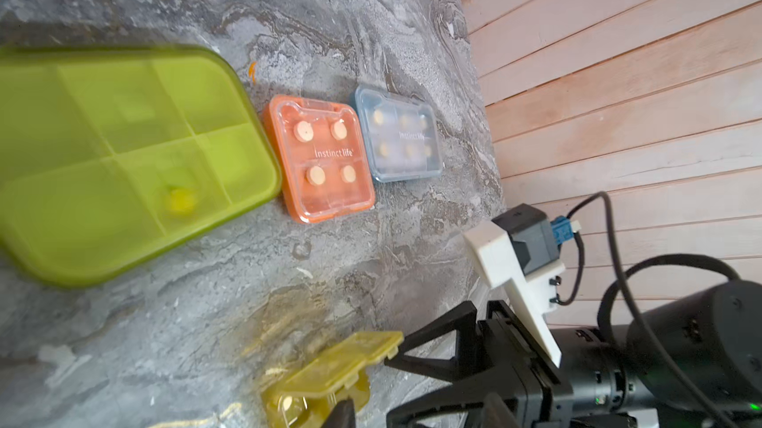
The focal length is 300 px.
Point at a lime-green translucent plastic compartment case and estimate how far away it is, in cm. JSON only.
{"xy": [137, 157], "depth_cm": 10.8}
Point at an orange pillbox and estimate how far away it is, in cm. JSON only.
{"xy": [312, 129], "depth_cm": 17.6}
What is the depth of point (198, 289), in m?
0.14
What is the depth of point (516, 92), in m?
0.55
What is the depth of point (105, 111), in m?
0.10
